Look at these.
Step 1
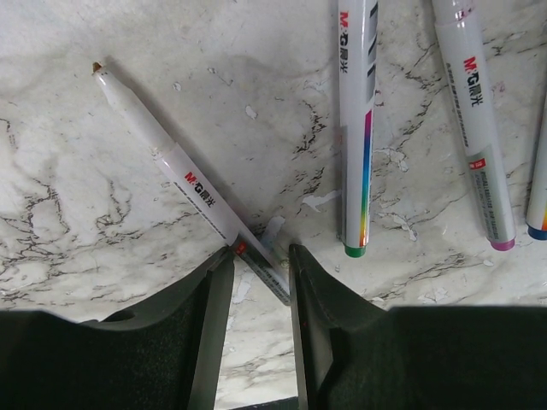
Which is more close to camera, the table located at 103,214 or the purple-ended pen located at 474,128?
The purple-ended pen is closest.
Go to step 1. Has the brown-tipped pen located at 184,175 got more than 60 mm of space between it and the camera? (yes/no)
yes
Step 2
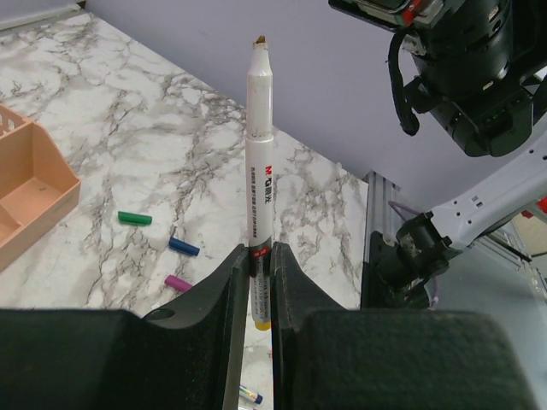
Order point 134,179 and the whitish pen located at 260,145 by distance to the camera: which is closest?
It looks like the whitish pen located at 260,145 is nearer.
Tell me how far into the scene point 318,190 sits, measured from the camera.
675 mm or so.
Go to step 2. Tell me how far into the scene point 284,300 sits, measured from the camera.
Around 84 mm.
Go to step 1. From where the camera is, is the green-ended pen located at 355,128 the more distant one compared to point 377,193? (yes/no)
no
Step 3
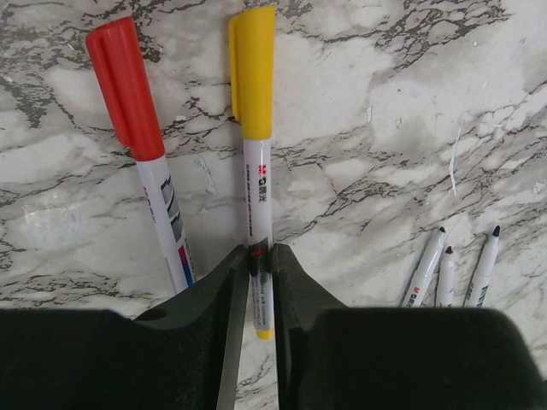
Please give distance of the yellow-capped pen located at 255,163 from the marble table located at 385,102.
It's about 66 mm.
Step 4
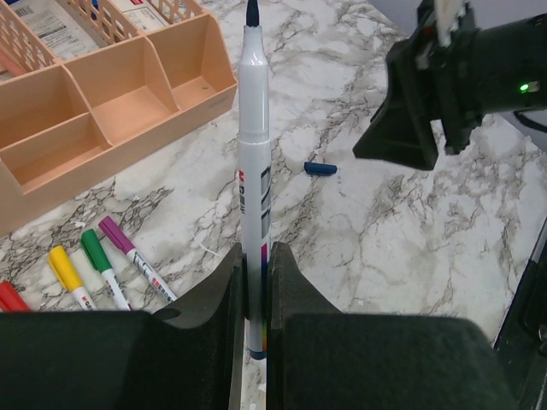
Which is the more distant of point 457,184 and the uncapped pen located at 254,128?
It would be point 457,184.
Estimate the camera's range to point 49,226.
Estimated at 299 mm.
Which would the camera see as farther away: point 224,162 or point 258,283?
The farther one is point 224,162.
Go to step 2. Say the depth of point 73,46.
Roughly 595 mm.
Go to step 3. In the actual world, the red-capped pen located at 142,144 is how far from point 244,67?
The distance is about 42 mm.
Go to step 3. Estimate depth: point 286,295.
Point 286,295 sits about 88 mm away.
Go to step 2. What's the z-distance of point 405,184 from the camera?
818 mm.
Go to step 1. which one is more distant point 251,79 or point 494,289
Point 494,289 is farther.
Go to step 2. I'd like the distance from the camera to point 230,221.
Close to 514 mm.
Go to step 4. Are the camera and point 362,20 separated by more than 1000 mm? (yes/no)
no
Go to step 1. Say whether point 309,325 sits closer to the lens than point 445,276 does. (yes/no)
yes
